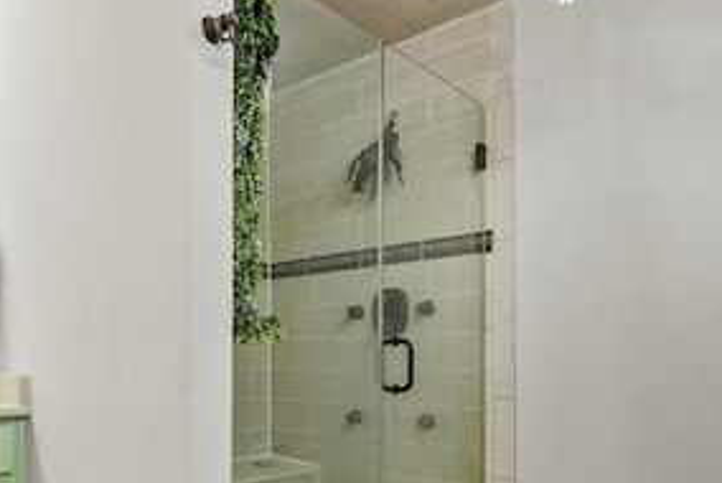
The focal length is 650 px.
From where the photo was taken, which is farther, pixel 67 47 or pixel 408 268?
pixel 408 268

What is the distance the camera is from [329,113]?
2467mm

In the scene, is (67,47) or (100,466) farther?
(67,47)

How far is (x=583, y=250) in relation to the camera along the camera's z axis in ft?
8.80

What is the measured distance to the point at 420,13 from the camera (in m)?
3.09

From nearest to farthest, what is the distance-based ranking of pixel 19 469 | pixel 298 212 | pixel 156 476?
pixel 156 476 < pixel 19 469 < pixel 298 212

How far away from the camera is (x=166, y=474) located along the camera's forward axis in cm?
129

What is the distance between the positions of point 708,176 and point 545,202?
0.50 metres

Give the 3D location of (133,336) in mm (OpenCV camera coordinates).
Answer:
(-527, 217, 1408)

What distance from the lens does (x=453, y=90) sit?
2927mm

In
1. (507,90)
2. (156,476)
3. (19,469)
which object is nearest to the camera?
(156,476)

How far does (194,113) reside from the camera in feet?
4.59

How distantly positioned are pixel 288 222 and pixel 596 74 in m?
1.25

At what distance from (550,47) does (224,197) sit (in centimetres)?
183

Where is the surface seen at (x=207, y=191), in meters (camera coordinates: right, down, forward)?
(-0.34, -0.11, 1.41)

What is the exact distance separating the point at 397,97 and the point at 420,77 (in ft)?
0.61

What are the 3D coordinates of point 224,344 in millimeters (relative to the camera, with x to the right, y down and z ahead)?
(-310, 231, 1412)

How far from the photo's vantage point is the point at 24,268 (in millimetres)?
1744

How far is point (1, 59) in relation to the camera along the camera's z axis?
1952 mm

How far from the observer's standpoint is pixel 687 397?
242 cm

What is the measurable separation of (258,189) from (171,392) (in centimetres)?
71

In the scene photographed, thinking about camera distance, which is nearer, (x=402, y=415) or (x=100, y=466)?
(x=100, y=466)

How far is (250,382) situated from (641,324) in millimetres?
1402
